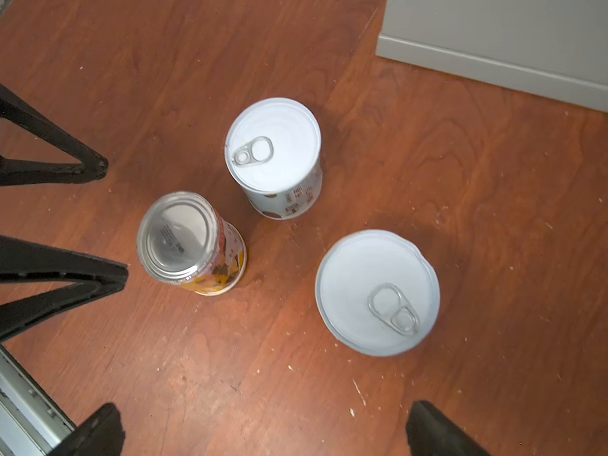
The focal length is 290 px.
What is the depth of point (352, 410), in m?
0.229
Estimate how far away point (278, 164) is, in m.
0.221
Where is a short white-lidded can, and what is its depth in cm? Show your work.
Location: (273, 139)
Opposite edges: (226, 160), (319, 157)
Apparent size = sqrt((319 - 226)**2 + (160 - 157)**2) = 93 px
Actual size ~ 7.3 cm
Depth = focal length * actual size / apparent size = 290 * 7.3 / 93 = 22.8 cm
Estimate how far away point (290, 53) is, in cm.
31.1
